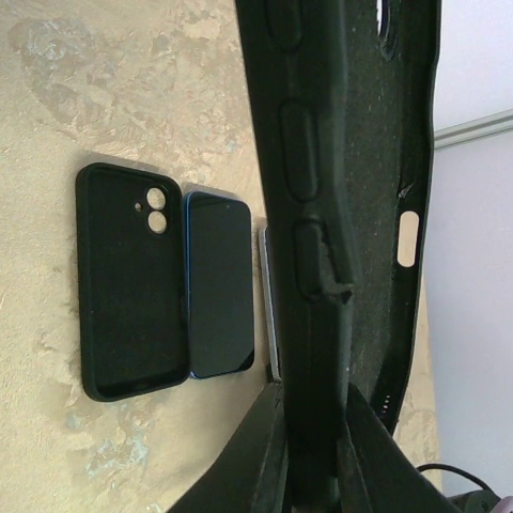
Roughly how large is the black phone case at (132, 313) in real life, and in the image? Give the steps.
Real size ~ 15.2 cm
Endpoints: (126, 167), (136, 394)
Size in the image = sqrt((136 - 126)**2 + (394 - 167)**2) = 227 px
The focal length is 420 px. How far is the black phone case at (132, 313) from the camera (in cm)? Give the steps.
Depth = focal length * real size / size in the image = 420 * 15.2 / 227 = 28.1 cm
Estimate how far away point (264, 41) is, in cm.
4.7
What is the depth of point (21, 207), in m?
0.234
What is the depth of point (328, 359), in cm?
6.5
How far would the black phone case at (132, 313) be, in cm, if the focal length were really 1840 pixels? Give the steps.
Depth = focal length * real size / size in the image = 1840 * 15.2 / 227 = 123.2 cm
